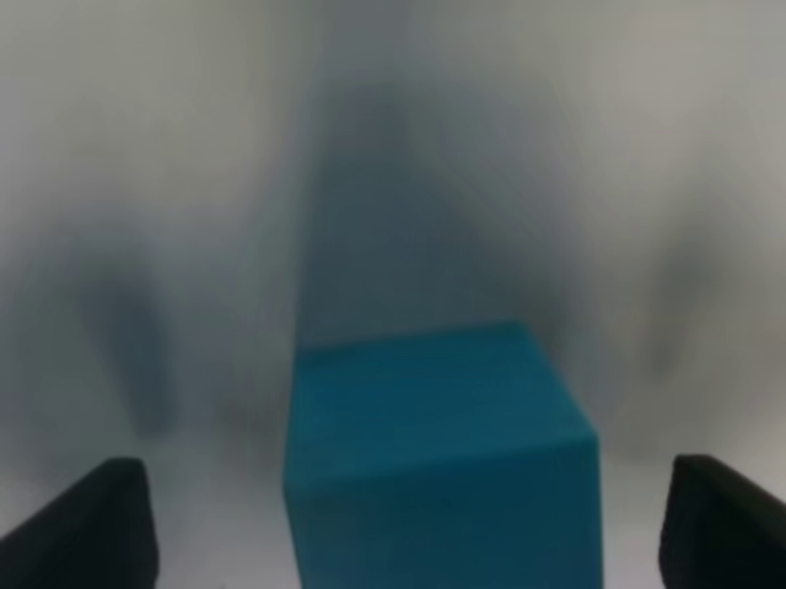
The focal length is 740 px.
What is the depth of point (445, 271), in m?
0.127
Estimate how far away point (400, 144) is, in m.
0.119
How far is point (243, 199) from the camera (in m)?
0.119
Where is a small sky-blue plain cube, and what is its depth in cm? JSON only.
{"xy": [440, 471], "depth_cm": 9.4}
